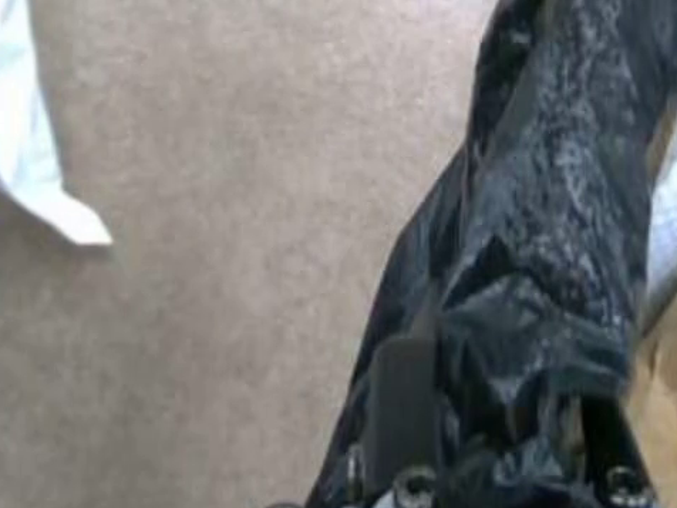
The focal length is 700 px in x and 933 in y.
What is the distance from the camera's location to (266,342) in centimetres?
51.7

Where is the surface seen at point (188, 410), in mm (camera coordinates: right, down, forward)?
(-101, 80, 482)

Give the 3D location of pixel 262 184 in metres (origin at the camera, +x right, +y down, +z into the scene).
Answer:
(-0.060, -0.042, 0.584)

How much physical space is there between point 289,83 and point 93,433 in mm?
292

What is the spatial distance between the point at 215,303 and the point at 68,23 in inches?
9.37

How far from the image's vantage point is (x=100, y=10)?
2.083ft

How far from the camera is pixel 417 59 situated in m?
0.69

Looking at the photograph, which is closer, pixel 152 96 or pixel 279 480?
pixel 279 480

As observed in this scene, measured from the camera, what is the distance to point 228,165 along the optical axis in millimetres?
584

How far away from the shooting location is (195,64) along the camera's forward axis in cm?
62.9

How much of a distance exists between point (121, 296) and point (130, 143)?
0.354 ft

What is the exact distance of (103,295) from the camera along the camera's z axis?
0.51m

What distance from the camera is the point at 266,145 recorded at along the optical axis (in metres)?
0.60

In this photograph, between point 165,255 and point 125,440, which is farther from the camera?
point 165,255

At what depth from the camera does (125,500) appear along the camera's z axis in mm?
446
